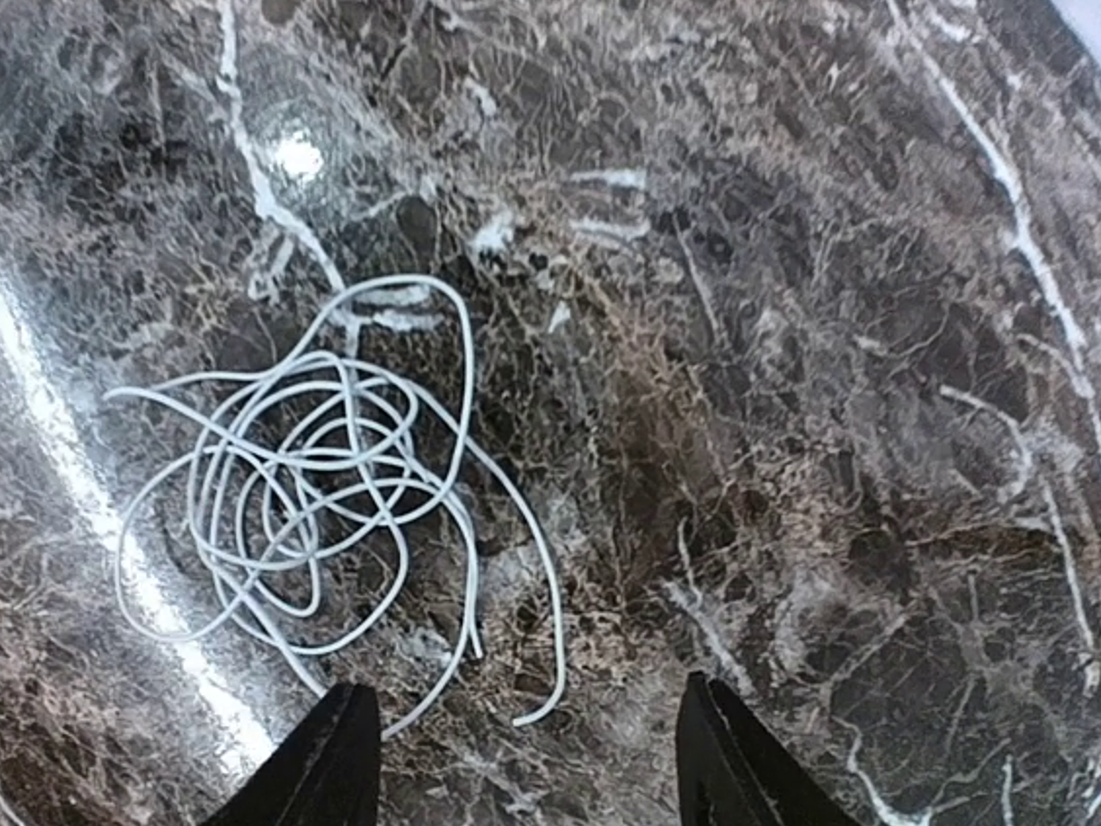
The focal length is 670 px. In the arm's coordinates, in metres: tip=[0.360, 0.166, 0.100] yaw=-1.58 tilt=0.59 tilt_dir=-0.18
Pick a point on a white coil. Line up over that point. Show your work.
White coil: pixel (346, 454)
Going straight down, the gripper lands at: (496, 603)
Offset right in the image ≈ -0.041 m
Offset up in the image ≈ 0.042 m
Image right, in the arm's axes = (cos(yaw), sin(yaw)) = (cos(-1.58), sin(-1.58)) = (-0.009, -1.000)
Image up, in the arm's axes = (-sin(yaw), cos(yaw)) = (1.000, -0.009)
Move = offset right × image right + offset up × image up = -0.041 × (-0.009, -1.000) + 0.042 × (1.000, -0.009) = (0.042, 0.041) m
Goal = tip + move = (0.360, 0.166) + (0.042, 0.041) = (0.402, 0.207) m
Distance to move = √(0.042² + 0.041²) = 0.059 m
Already lined up (within 0.02 m)? 0.059 ≥ 0.02, so no
